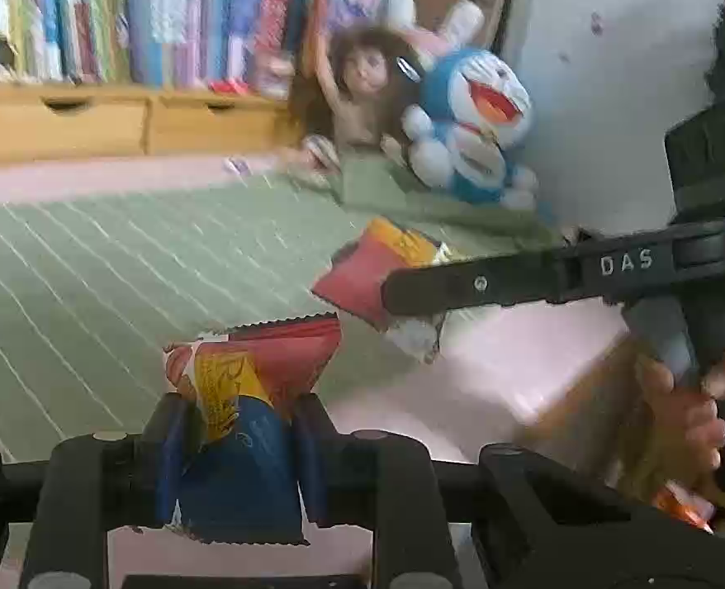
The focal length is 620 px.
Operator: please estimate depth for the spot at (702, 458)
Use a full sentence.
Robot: The spot at (702, 458) is at a depth of 25.0 centimetres.
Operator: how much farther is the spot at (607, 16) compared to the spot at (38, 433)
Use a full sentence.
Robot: Depth-wise, the spot at (607, 16) exceeds the spot at (38, 433) by 51.9 centimetres.
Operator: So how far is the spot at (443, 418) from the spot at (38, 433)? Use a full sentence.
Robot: The real-world distance between the spot at (443, 418) and the spot at (38, 433) is approximately 22.9 centimetres.
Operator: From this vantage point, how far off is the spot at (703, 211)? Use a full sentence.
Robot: In camera coordinates, the spot at (703, 211) has a depth of 25.6 centimetres.
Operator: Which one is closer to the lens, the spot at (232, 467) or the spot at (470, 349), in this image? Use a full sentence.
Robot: Of the two, the spot at (232, 467) and the spot at (470, 349), the one nearest the camera is the spot at (232, 467).
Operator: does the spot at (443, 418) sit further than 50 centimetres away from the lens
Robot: No
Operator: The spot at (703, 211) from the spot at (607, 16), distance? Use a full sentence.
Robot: The distance separating the spot at (703, 211) and the spot at (607, 16) is roughly 66.2 centimetres.
